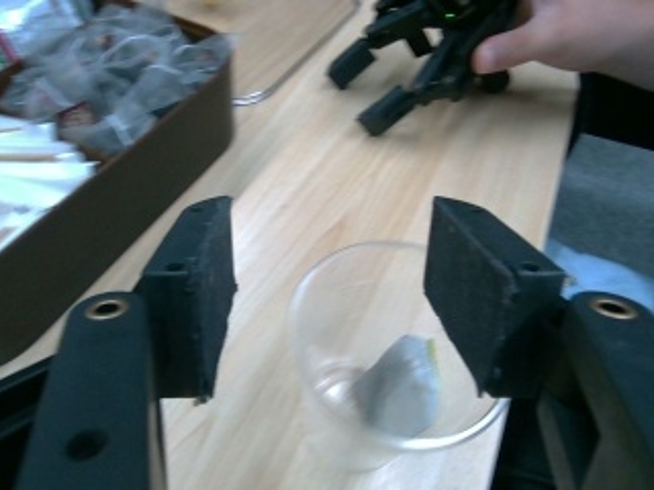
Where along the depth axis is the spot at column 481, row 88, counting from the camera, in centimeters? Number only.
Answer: 39.6
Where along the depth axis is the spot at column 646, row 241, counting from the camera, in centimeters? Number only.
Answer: 118.0
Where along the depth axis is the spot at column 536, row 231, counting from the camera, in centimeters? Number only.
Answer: 30.1
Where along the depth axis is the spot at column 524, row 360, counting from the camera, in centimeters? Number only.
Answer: 8.5
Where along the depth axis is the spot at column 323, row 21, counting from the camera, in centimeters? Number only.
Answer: 44.4
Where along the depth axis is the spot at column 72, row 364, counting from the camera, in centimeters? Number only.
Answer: 6.1
